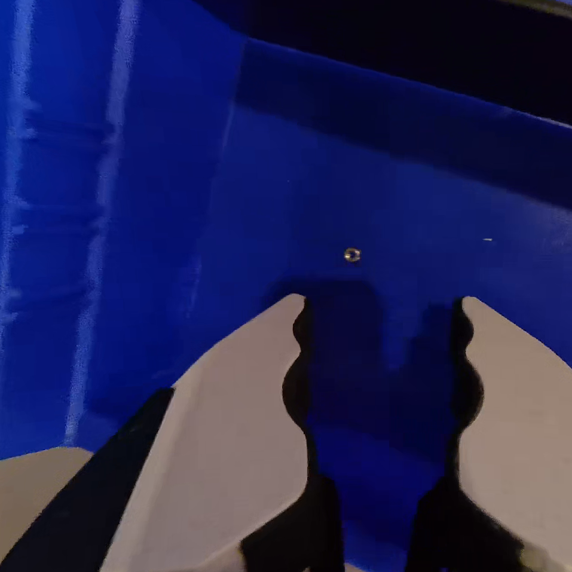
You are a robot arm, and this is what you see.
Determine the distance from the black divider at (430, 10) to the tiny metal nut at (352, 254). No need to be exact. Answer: roughly 9 centimeters
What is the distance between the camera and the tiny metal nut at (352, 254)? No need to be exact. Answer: roughly 18 centimeters
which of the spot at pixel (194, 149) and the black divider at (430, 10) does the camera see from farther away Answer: the spot at pixel (194, 149)
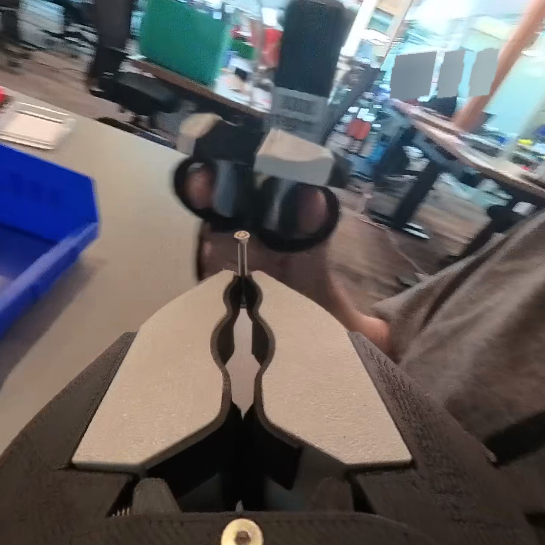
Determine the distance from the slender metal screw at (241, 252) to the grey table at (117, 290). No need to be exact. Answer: roughly 35 centimeters
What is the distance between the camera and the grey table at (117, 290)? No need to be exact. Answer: roughly 42 centimeters
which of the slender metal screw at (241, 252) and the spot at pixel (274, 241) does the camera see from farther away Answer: the spot at pixel (274, 241)
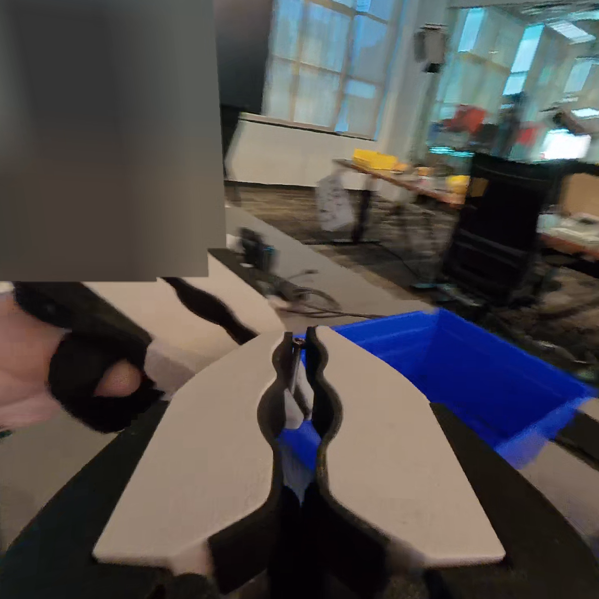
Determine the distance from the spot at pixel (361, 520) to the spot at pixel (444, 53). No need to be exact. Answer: roughly 425 centimeters
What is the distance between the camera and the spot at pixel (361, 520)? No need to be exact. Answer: roughly 6 centimeters
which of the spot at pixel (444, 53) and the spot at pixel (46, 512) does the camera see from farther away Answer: the spot at pixel (444, 53)
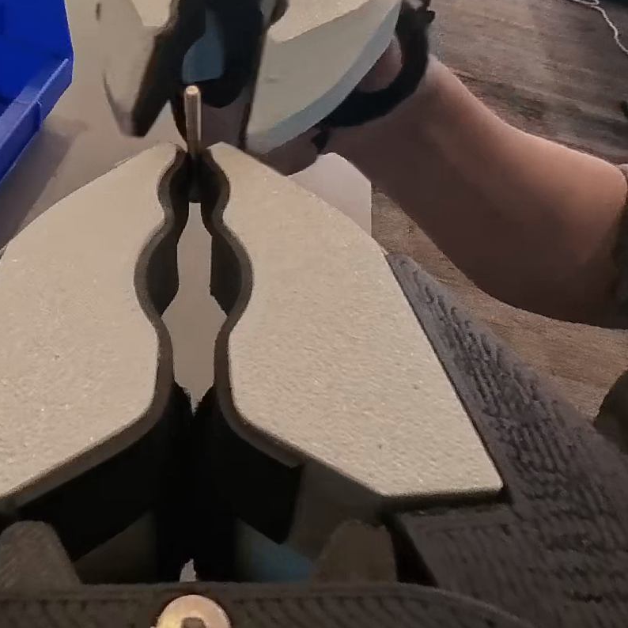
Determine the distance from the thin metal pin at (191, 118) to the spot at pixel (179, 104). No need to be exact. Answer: roughly 8 centimeters
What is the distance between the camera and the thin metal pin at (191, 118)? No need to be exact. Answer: roughly 12 centimeters
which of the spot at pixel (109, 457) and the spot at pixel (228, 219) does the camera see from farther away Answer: the spot at pixel (228, 219)
